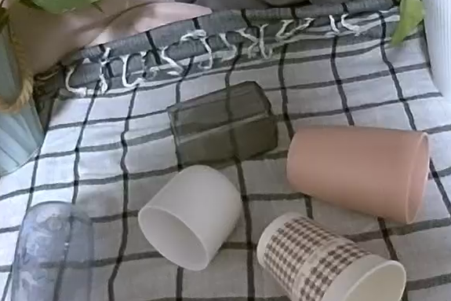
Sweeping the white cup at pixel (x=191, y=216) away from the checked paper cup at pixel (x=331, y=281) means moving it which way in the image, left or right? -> left
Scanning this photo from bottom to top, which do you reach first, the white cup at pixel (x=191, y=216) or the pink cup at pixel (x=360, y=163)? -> the white cup
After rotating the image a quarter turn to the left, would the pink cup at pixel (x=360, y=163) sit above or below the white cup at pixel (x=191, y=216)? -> above
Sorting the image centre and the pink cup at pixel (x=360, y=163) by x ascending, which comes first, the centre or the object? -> the centre
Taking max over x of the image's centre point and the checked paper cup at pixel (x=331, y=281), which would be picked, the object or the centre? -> the object
